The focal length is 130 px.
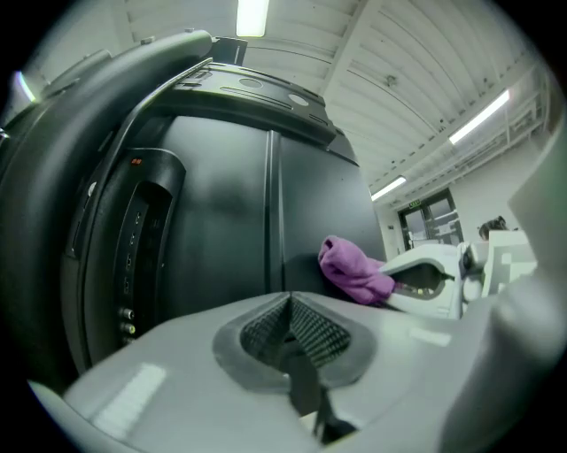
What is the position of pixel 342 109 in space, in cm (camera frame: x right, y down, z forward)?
(69.4, -144.4, 126.2)

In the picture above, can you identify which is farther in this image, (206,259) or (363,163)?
(363,163)

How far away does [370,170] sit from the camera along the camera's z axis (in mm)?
2363

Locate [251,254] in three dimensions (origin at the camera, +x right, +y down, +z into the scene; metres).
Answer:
(-0.039, 0.032, 0.147)

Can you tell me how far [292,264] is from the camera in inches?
6.33

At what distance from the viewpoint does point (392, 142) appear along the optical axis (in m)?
1.59

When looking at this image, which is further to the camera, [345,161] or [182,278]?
[345,161]

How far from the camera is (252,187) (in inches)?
6.83

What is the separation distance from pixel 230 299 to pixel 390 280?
0.18m

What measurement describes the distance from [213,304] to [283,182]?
180 millimetres

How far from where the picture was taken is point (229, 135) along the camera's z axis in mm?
184

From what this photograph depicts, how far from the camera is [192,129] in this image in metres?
0.16

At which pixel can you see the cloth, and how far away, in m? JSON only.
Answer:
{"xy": [352, 271], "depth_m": 0.137}

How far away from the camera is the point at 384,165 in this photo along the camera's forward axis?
7.128 feet

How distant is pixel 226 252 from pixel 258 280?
0.05 m

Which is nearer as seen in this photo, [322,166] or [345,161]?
[322,166]

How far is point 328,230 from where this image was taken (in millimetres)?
202
